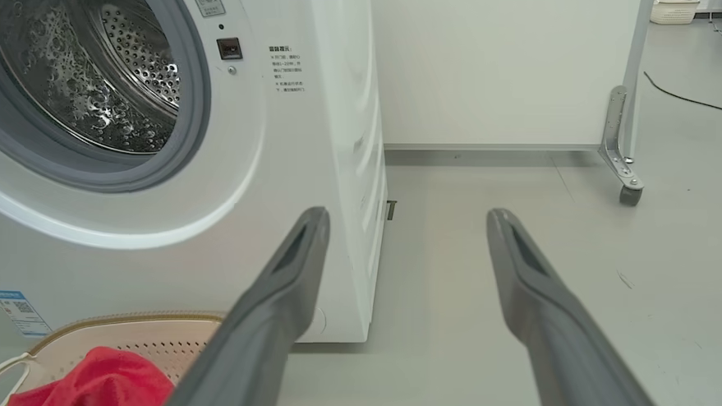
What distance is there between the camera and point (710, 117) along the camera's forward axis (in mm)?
1205

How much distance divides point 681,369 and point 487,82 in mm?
668

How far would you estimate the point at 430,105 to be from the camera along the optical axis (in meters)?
0.99

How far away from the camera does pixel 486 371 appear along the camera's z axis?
58.2 centimetres

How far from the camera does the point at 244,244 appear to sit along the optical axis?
20.30 inches

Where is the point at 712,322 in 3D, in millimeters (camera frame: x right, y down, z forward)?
(556, 191, 600)

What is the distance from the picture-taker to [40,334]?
679 mm

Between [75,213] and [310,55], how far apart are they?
15.51 inches

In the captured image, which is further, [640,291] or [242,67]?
[640,291]

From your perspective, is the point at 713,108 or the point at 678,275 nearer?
the point at 678,275

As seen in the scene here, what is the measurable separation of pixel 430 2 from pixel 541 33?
25.3 centimetres

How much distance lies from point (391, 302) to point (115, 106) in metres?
0.60

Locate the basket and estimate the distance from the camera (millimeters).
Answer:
(113, 335), 556 millimeters

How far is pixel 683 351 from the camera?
0.57m

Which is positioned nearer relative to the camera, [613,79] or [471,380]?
[471,380]

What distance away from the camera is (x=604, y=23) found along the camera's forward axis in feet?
2.63

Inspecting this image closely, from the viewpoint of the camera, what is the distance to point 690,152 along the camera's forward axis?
1038 mm

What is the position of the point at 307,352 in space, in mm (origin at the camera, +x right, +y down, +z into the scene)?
(-82, 230, 640)
